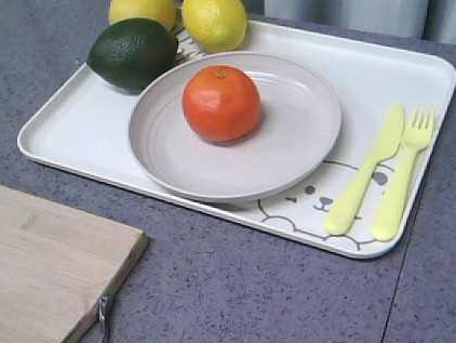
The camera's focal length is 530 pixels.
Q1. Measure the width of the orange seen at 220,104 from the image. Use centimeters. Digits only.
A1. 6.9

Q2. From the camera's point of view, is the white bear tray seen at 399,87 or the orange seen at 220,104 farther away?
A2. white bear tray

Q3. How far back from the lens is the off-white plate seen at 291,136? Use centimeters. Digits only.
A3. 50.8

